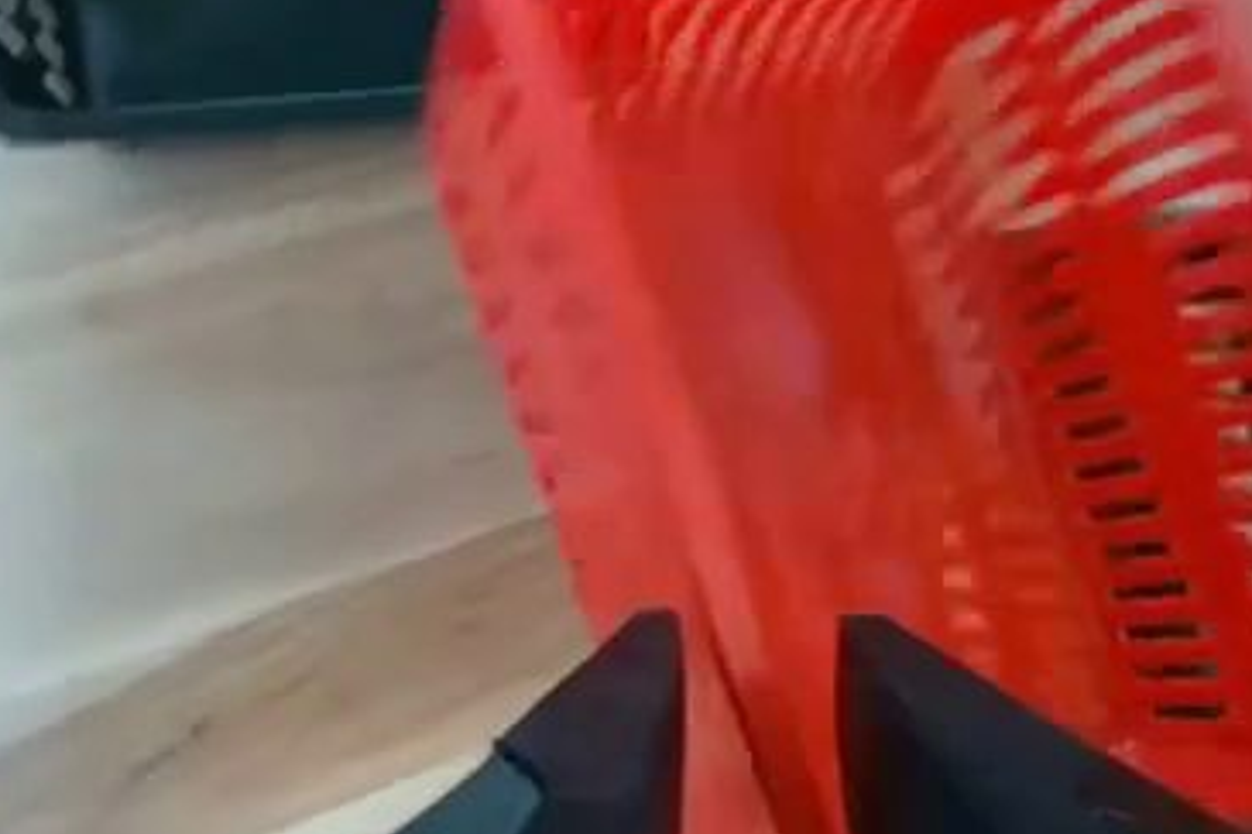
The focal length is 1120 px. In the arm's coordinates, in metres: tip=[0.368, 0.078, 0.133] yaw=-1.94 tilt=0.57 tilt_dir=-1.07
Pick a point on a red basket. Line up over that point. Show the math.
Red basket: at (900, 245)
Spot straight below the gripper: (466, 609)
Gap right in the image ≈ 0.071 m
Gap up in the image ≈ 0.074 m
Image right, in the arm's axes = (cos(yaw), sin(yaw)) = (cos(-1.94), sin(-1.94)) = (-0.361, -0.933)
Image up, in the arm's axes = (-sin(yaw), cos(yaw)) = (0.933, -0.361)
Move = gap right × image right + gap up × image up = 0.071 × (-0.361, -0.933) + 0.074 × (0.933, -0.361) = (0.043, -0.093) m
Target = tip + move = (0.368, 0.078) + (0.043, -0.093) = (0.411, -0.015) m
Distance to move = √(0.043² + (-0.093)²) = 0.102 m
Lined up before moving (within 0.02 m)? 0.102 ≥ 0.02, so no
